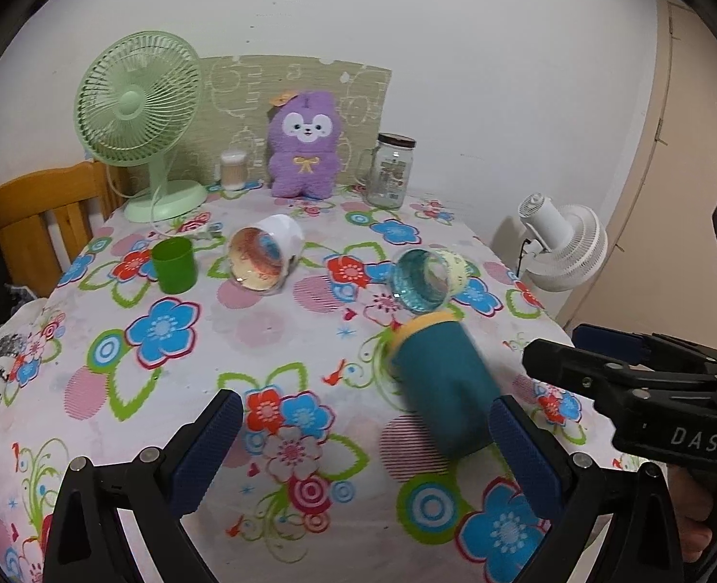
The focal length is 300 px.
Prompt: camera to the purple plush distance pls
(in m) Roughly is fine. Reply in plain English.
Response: That's 0.49m.

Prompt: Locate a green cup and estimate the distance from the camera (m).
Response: [173, 265], 0.27m

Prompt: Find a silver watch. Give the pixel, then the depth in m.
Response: I'd need a view that shows the silver watch, and this one doesn't.

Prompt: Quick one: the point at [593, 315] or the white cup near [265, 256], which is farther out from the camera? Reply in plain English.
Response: It would be the point at [593, 315].

